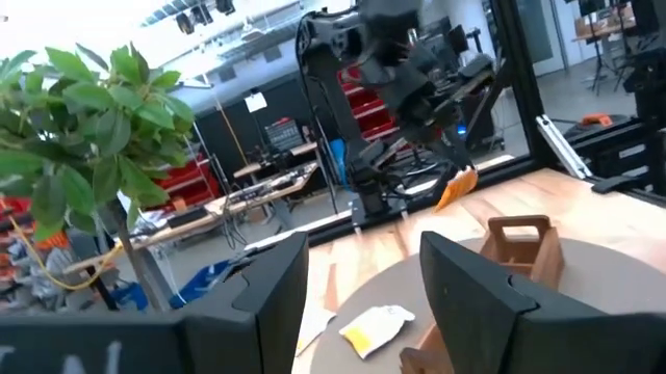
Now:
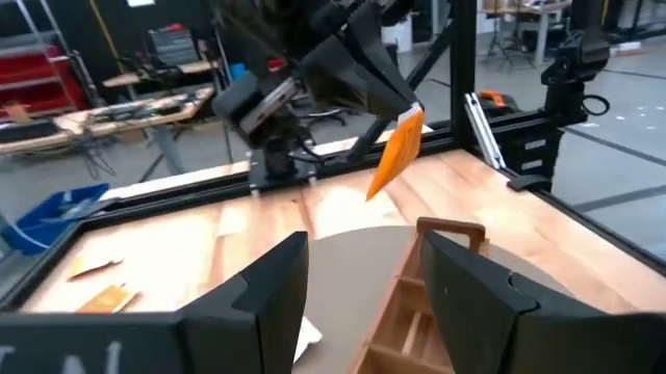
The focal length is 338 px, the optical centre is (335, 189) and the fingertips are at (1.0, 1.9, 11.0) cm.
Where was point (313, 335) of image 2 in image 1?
[406, 315]
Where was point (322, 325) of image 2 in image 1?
[412, 309]
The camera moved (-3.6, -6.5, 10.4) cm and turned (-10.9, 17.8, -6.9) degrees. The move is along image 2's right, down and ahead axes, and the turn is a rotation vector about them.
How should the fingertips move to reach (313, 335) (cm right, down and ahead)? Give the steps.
In image 1: (406, 315)
Lens distortion: small
With the camera's turn undone = (406, 315) rotated by (10.9, -17.8, 6.9) degrees = (288, 246)
Disparity in y = 246 - 335 = -89 px
Pixels from centre = 246 - 189 = 57 px
Depth = (focal length · move down - pixels from centre · move ahead) / disparity = (338 · (-6.5) - 57 · 10.4) / (-89) = (-2197 - 592.8) / (-89) = -2789.8 / (-89) = 31.3 cm
Right of the camera = (x - centre x) · depth / focal length = (313 - 335) · 31.3 / 338 = -2.0 cm
Down from the camera = (y - centre y) · depth / focal length = (335 - 189) · 31.3 / 338 = 13.5 cm
From the fingertips = (right, down, depth) - fingertips = (-2.0, 13.5, 31.3) - (1.0, 1.9, 11.0) = (-3.0, 11.6, 20.3) cm
Between the fingers? no
